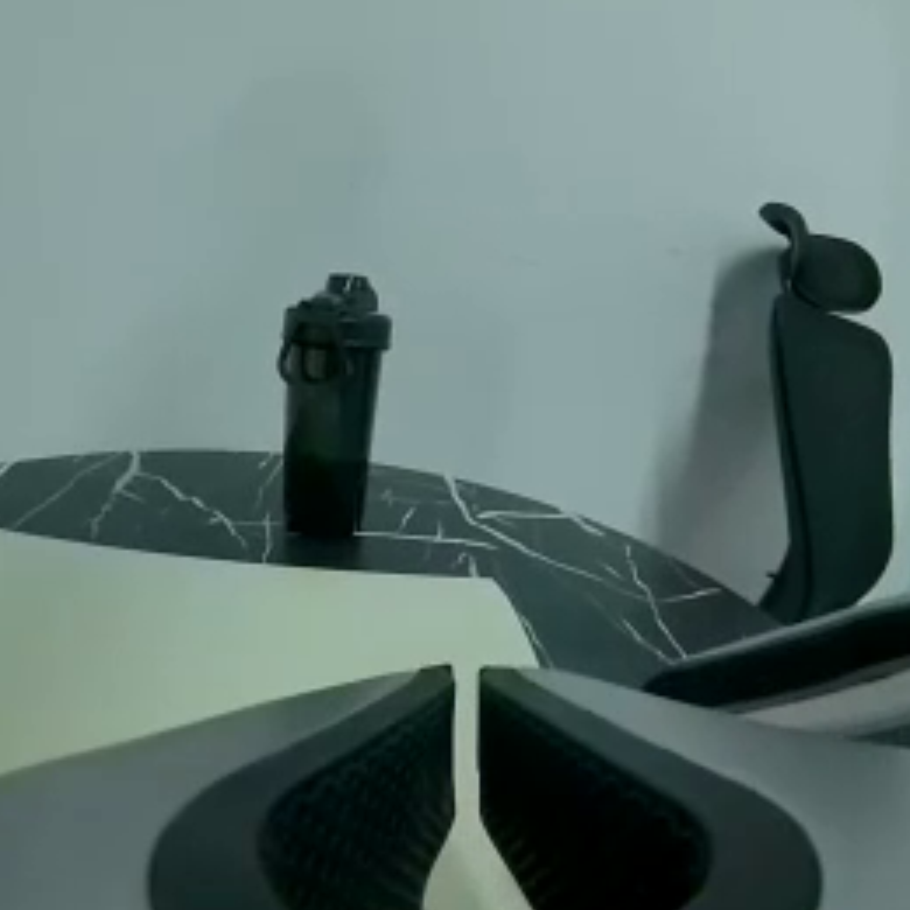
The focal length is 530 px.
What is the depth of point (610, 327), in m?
0.890
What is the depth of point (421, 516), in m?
0.496
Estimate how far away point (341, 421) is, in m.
0.393
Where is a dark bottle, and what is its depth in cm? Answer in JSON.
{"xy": [327, 407], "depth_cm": 38.2}
